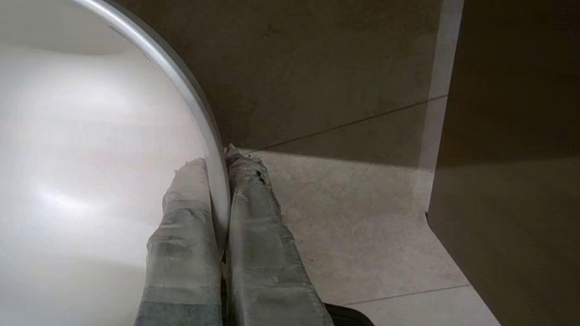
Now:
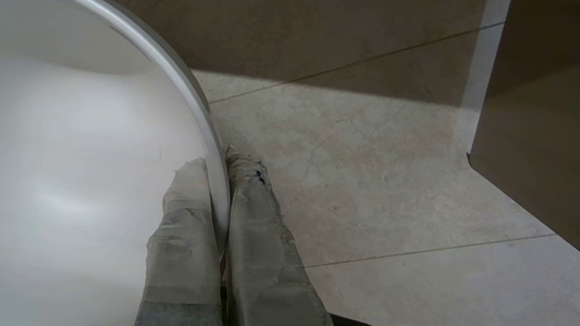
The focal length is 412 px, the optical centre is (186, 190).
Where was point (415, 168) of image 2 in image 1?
[381, 223]
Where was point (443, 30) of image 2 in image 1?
[396, 102]
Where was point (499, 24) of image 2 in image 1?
[443, 96]
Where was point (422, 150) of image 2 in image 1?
[386, 207]
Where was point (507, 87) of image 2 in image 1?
[452, 162]
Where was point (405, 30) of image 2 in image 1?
[362, 103]
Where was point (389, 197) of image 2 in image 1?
[360, 249]
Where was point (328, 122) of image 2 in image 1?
[298, 184]
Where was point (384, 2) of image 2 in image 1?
[340, 78]
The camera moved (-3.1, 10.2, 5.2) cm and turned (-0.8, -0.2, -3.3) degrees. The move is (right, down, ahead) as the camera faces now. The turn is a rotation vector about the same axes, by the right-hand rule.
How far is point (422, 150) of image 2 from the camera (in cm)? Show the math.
Same point in image 1: (386, 207)
Lens distortion: small
Without the rotation = (386, 207) rotated by (0.8, 0.2, 3.3) degrees = (386, 213)
Shift in y = 213 - 150 = 63 px
Pixels from centre = 213 - 190 = 23 px
Depth = (focal length * move down - pixels from centre * move ahead) / shift = (412 * 10.2 - 23 * 5.2) / 63 = (4202.4 - 119.6) / 63 = 4082.8 / 63 = 64.8 cm
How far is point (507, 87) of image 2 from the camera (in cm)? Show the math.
Same point in image 1: (452, 162)
Lens distortion: small
Without the rotation = (452, 162) rotated by (0.8, 0.2, 3.3) degrees = (456, 172)
Shift in y = 172 - 87 = 85 px
Pixels from centre = 172 - 190 = -18 px
Depth = (focal length * move down - pixels from centre * move ahead) / shift = (412 * 10.2 - (-18) * 5.2) / 85 = (4202.4 - (-93.6)) / 85 = 4296 / 85 = 50.5 cm
